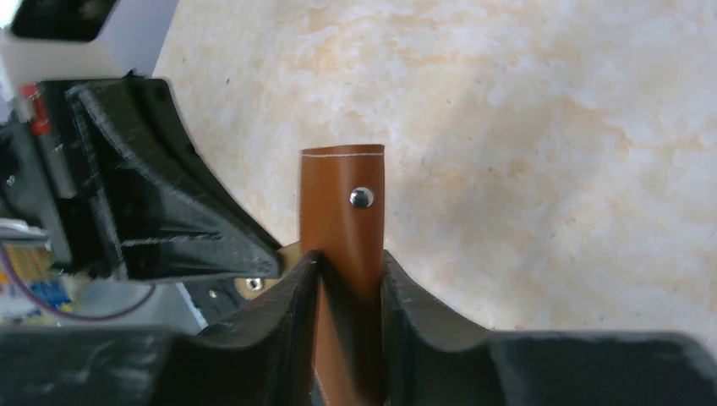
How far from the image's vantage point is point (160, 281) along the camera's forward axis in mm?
188

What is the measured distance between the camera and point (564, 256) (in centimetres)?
22.9

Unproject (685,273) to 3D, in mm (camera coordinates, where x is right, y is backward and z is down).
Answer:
(176, -194, 37)

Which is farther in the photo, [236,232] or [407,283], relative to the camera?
[236,232]

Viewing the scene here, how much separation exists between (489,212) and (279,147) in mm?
237

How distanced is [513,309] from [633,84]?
157 mm

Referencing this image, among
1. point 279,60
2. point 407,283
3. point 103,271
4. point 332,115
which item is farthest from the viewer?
point 279,60

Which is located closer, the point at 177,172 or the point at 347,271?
the point at 347,271

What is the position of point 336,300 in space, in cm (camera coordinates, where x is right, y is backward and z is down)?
(-0.8, -13.0, 3.4)

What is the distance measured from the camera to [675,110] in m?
0.20

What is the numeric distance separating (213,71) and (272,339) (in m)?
0.50

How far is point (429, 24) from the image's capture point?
11.88 inches

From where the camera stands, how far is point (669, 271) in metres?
0.20

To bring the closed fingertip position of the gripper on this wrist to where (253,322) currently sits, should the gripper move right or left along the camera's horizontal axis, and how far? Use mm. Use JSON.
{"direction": "left", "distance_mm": 18}

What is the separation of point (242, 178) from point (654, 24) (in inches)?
15.24

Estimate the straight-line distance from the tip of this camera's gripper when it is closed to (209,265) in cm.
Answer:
8.7

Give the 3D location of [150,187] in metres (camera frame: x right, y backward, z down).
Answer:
(-0.103, -0.181, -0.009)

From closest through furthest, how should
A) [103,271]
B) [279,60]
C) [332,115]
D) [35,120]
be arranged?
[35,120], [103,271], [332,115], [279,60]

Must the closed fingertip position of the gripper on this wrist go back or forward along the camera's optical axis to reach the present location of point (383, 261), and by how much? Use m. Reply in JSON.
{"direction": "back", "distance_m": 0.019}

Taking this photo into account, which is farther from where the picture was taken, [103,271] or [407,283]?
[103,271]

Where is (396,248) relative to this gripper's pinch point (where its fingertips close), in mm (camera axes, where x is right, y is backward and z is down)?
(35, -152, 14)

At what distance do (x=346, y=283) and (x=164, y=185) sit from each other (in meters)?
0.11

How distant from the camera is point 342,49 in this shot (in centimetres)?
35.6

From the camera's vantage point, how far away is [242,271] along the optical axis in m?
0.19

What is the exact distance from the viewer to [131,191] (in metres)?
0.18

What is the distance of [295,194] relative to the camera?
376 millimetres

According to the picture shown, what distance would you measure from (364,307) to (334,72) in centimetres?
28.9
